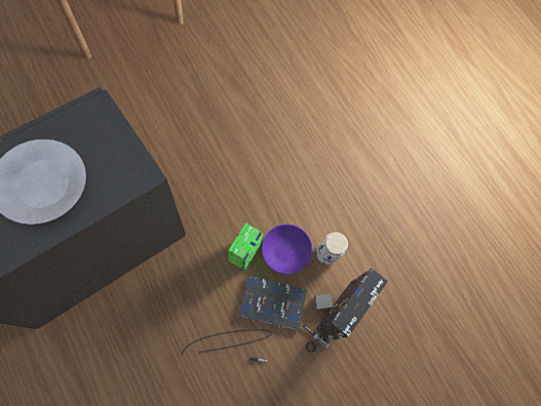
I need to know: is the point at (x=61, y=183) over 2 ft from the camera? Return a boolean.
True

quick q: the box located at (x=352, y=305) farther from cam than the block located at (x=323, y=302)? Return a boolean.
False

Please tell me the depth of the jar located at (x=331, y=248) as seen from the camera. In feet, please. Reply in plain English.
4.7 ft from the camera.

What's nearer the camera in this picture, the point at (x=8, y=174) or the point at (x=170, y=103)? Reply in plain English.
The point at (x=8, y=174) is nearer.

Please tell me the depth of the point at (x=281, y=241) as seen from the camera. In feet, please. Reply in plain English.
It's about 5.2 ft away.

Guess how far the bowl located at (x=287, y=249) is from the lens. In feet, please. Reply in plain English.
Roughly 5.2 ft from the viewpoint.

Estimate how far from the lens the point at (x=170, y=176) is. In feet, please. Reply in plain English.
Approximately 5.4 ft.

